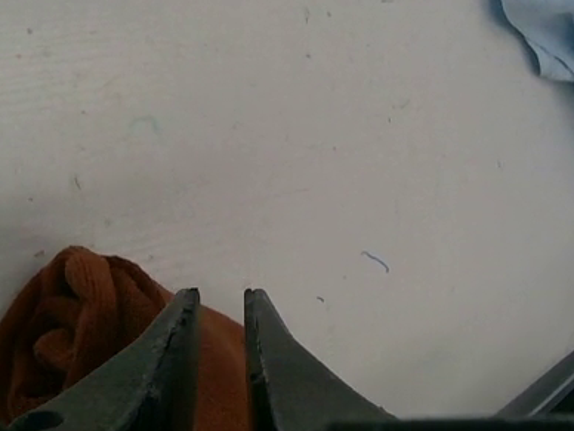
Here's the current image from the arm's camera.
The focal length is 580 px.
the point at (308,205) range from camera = 287 millimeters
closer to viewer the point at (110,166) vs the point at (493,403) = The point at (110,166)
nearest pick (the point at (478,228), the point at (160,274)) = The point at (160,274)
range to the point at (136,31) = 226 millimeters
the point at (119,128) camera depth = 223 millimeters
